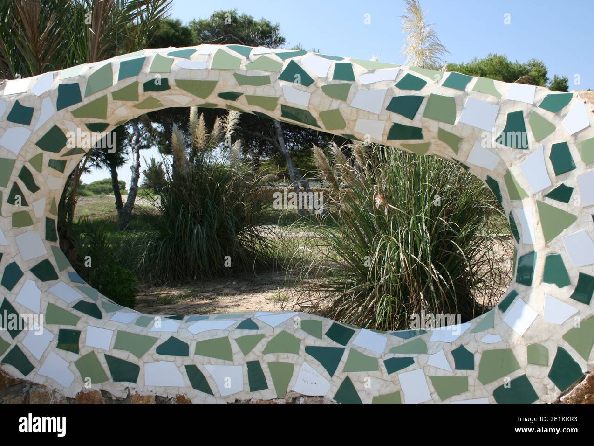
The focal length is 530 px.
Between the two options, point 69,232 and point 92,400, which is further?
point 69,232

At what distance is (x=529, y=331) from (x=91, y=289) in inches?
92.4

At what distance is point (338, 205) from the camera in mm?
4175

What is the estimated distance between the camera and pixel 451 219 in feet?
12.7

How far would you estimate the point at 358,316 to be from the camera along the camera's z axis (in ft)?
12.8

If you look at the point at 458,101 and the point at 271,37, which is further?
the point at 271,37

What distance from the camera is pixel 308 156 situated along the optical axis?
720 inches

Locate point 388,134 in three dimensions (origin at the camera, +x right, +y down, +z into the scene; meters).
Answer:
(0.46, -0.45, 2.68)

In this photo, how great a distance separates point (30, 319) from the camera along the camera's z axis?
2.93 m

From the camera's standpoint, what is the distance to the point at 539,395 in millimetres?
2437

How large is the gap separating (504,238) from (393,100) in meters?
1.89

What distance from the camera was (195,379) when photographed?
2.73 m

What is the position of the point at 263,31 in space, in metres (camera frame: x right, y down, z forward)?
(-1.16, -6.69, 18.69)

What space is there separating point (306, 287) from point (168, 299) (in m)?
1.96

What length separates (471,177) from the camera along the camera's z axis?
397 centimetres

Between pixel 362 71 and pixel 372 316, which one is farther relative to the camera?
pixel 372 316

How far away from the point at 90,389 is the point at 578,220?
101 inches

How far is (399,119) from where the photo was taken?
2.65 m

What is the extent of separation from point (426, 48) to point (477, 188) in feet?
5.42

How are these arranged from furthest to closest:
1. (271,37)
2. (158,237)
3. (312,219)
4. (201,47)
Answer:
(271,37), (158,237), (312,219), (201,47)

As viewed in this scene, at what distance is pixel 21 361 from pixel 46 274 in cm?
48

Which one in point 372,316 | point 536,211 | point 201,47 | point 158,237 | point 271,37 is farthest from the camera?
point 271,37

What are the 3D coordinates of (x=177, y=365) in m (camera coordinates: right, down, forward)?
(-0.62, 0.74, 2.76)
